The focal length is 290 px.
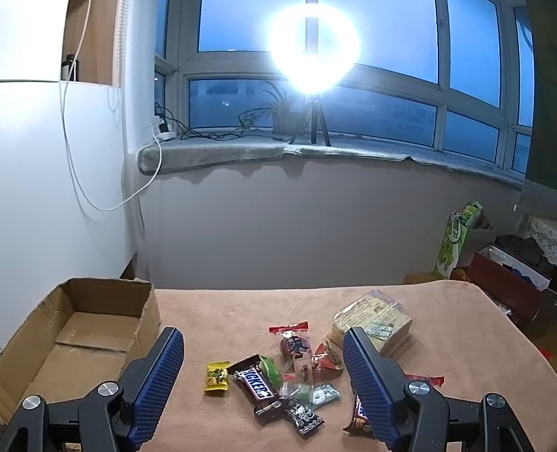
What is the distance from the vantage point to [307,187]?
845 mm

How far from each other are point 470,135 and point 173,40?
1.977 m

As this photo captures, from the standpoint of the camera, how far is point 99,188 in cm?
58.5

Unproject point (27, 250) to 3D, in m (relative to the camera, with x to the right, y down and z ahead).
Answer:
(-0.392, 0.026, 0.318)

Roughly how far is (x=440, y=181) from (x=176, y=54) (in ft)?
4.463

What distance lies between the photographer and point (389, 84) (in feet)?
4.846

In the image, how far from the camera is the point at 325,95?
148.0 cm

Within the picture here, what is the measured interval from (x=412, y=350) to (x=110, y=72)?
0.939m

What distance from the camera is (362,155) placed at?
0.828 meters

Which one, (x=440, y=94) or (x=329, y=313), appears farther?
(x=440, y=94)

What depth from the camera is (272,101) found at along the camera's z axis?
144.8cm

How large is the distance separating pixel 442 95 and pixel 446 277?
127.5cm

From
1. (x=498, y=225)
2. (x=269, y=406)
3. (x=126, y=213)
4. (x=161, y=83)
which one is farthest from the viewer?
(x=161, y=83)

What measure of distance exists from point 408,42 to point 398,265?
1.431 m

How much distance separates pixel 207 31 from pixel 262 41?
30.4 cm

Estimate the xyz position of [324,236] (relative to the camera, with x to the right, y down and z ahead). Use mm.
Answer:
(148, 33, 906)

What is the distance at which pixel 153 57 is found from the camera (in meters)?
0.869

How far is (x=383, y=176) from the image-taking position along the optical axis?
85.8cm

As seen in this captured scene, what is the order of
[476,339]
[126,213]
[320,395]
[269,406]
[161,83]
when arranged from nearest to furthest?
[269,406], [320,395], [476,339], [126,213], [161,83]

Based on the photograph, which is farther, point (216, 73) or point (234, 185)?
point (216, 73)

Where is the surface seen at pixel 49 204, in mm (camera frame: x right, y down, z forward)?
(-402, -51, 386)

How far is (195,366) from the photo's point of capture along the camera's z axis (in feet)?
1.003

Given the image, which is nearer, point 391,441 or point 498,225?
point 391,441
